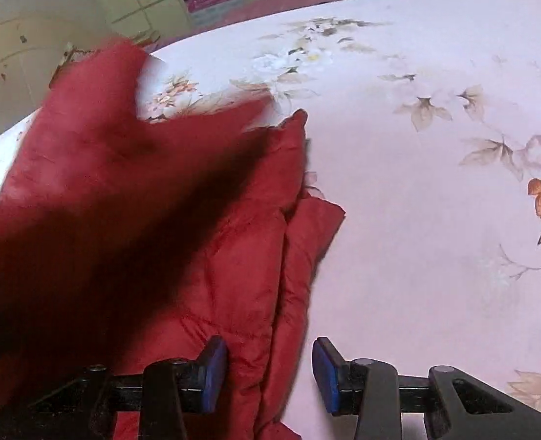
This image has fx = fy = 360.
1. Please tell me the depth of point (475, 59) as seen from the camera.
Approx. 34.0 centimetres.
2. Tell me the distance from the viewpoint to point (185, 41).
Approx. 66.7 centimetres.
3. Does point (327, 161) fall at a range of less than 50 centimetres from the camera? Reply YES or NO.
YES.
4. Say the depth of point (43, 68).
Approx. 157.8 centimetres.
